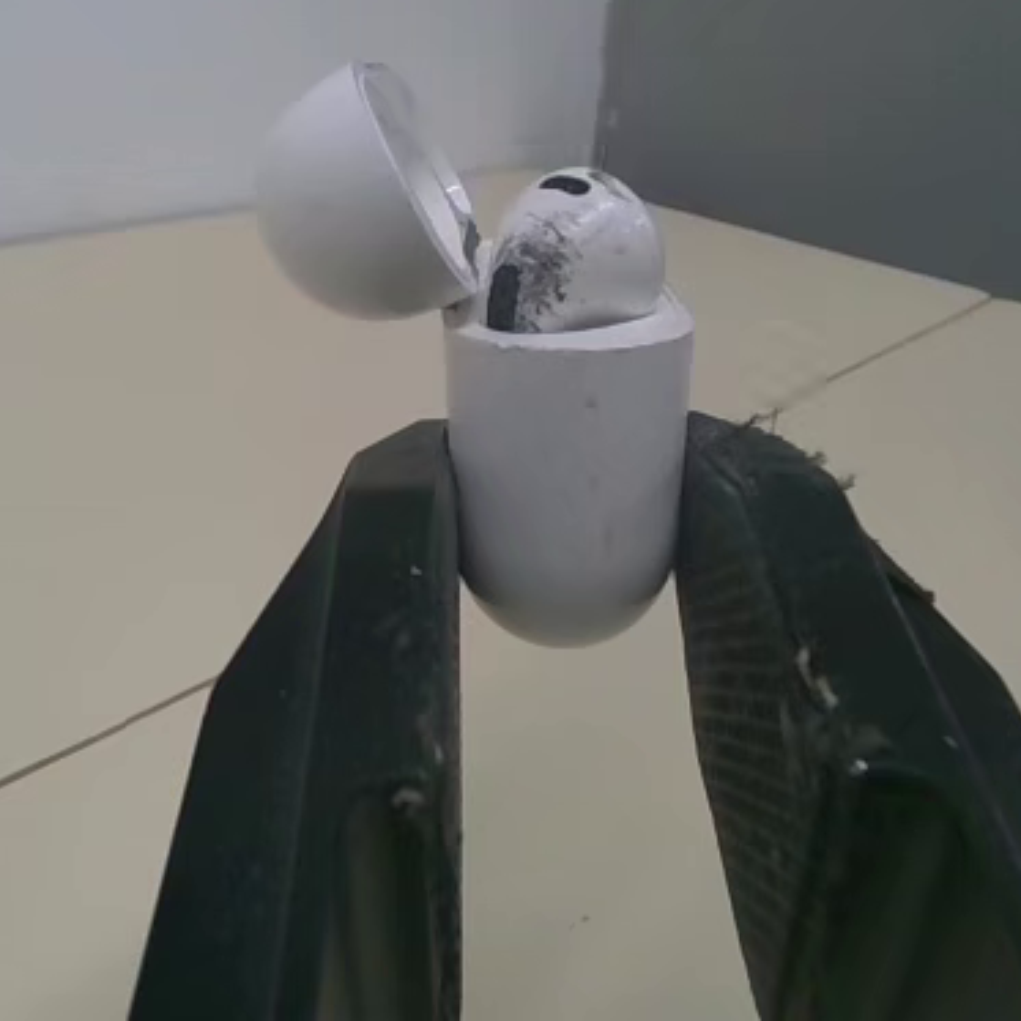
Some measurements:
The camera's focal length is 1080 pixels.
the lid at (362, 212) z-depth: 7.9 centimeters
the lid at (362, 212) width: 1.6 centimeters
